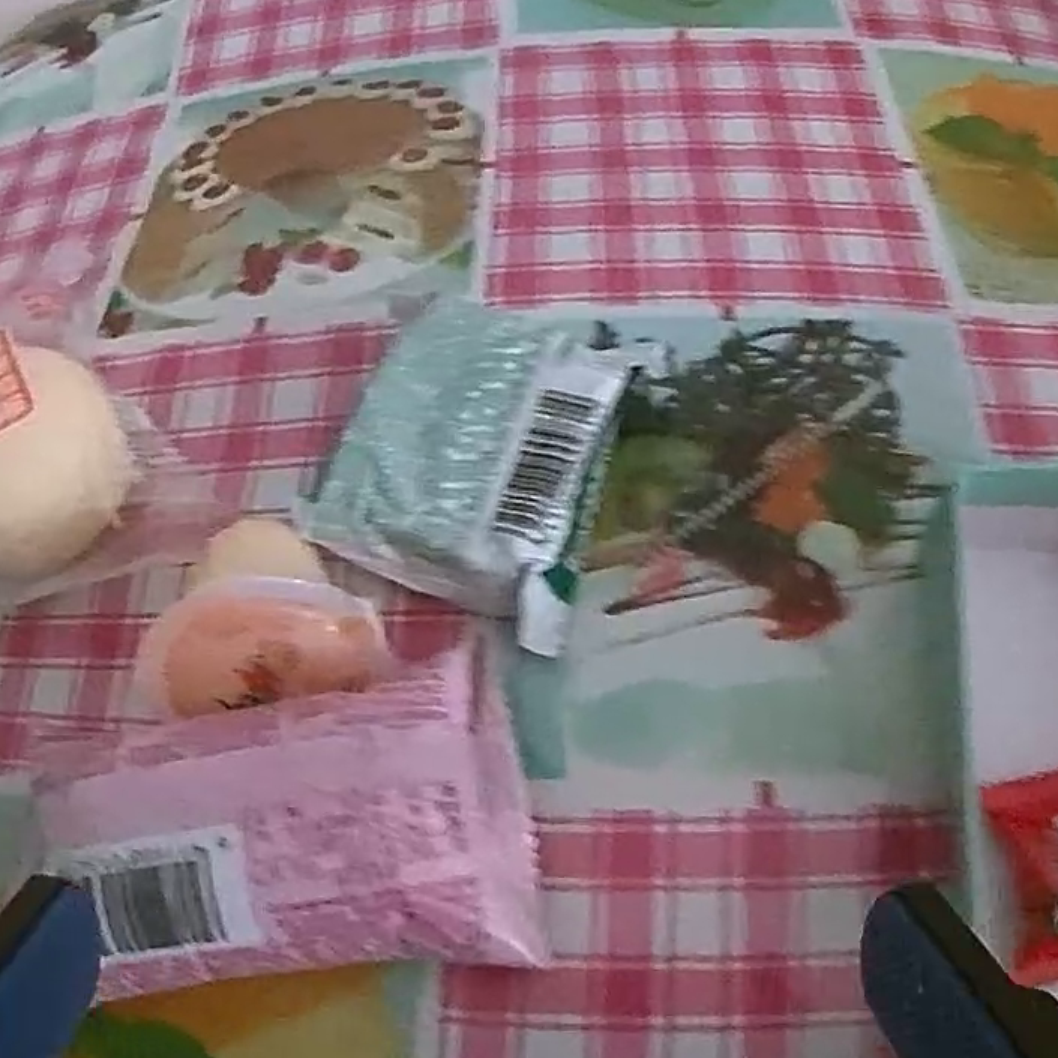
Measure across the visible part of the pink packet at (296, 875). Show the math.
Real size: about 4.7 cm
Opposite edges: (256, 708), (318, 966)
Size in the image = sqrt((318 - 256)^2 + (966 - 708)^2) = 265 px
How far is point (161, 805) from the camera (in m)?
0.15
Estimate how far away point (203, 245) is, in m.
0.26
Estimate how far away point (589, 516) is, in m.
0.20
